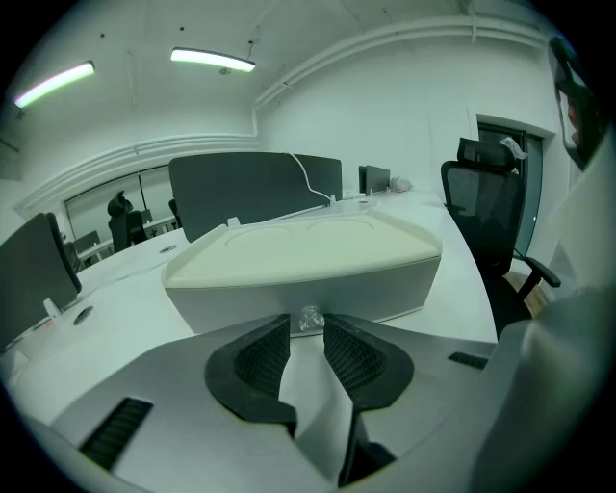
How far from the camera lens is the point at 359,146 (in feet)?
6.546

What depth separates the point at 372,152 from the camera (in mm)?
1921

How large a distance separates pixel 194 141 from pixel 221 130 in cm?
77.2

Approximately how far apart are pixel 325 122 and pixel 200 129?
100.58 inches

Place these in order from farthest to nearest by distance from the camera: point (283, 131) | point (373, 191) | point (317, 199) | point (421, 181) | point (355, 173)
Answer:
point (283, 131) > point (355, 173) > point (421, 181) > point (373, 191) > point (317, 199)

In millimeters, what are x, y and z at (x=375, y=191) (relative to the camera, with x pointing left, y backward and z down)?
(-680, -1333, -547)

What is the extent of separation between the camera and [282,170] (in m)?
0.533

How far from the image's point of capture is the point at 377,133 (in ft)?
5.719

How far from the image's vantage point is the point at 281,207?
0.585 m

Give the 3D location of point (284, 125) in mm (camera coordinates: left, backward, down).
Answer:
(495, -2596, -2574)

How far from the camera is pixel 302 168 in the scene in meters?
0.581

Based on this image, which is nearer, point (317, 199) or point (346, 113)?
point (317, 199)

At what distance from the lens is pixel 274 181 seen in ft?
1.722

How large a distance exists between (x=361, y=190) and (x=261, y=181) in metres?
0.978

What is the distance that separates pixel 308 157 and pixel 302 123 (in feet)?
8.670

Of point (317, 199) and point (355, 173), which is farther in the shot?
point (355, 173)

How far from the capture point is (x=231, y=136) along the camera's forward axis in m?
2.386

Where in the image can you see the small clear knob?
(309, 319)
